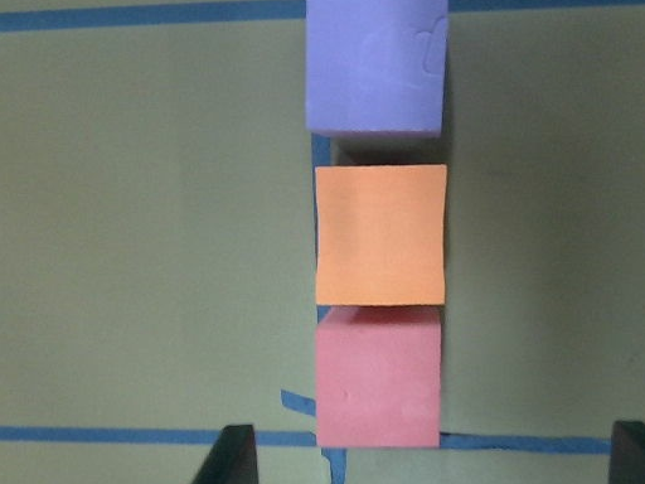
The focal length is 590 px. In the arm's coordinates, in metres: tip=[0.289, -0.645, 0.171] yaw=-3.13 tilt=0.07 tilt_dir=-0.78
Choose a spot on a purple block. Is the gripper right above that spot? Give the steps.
Purple block: at (376, 42)
Spot straight below the gripper: (434, 336)
Error right in the picture ≈ -0.023 m
Error up in the picture ≈ 0.127 m
Picture right, in the arm's axes = (cos(yaw), sin(yaw)) = (cos(-3.13), sin(-3.13)) = (-1.000, -0.012)
Picture up, in the arm's axes = (-sin(yaw), cos(yaw)) = (0.012, -1.000)
Move = error right · picture right + error up · picture up = -0.023 · (-1.000, -0.012) + 0.127 · (0.012, -1.000) = (0.025, -0.127) m
New position = tip + move = (0.289, -0.645) + (0.025, -0.127) = (0.314, -0.772) m
Distance to move = √(0.025² + (-0.127)²) = 0.129 m
Lined up (within 0.02 m)? 0.129 ≥ 0.02, so no
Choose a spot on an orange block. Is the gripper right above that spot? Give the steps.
Orange block: at (382, 212)
Spot straight below the gripper: (434, 336)
Error right in the picture ≈ -0.022 m
Error up in the picture ≈ 0.057 m
Picture right, in the arm's axes = (cos(yaw), sin(yaw)) = (cos(-3.13), sin(-3.13)) = (-1.000, -0.012)
Picture up, in the arm's axes = (-sin(yaw), cos(yaw)) = (0.012, -1.000)
Move = error right · picture right + error up · picture up = -0.022 · (-1.000, -0.012) + 0.057 · (0.012, -1.000) = (0.023, -0.057) m
New position = tip + move = (0.289, -0.645) + (0.023, -0.057) = (0.312, -0.702) m
Distance to move = √(0.023² + (-0.057)²) = 0.061 m
Lined up (within 0.02 m)? 0.061 ≥ 0.02, so no
